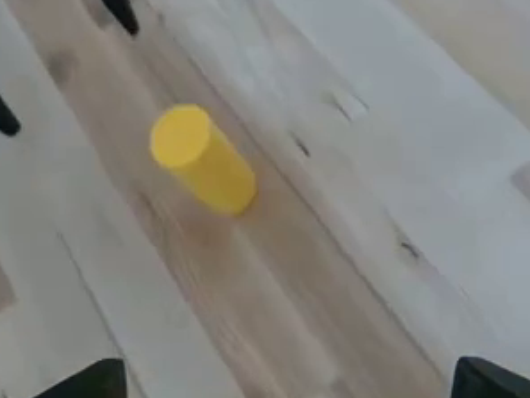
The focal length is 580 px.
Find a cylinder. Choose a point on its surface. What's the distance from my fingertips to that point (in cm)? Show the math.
Where the fingertips would meet: at (293, 384), depth ≈ 10.9 cm
Cylinder: at (202, 157), depth ≈ 24.9 cm
Ahead = object depth − fingertip depth = 24.9 − 10.9 = 14.0 cm
Right of the fingertips ≈ -2.5 cm
Down from the fingertips ≈ -7.3 cm
Total distance = √(ahead² + right² + down²) = √(14.0² + (-2.5)² + (-7.3)²) = 16.0 cm
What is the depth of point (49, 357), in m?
0.32
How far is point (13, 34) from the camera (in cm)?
39.6
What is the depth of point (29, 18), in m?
0.39
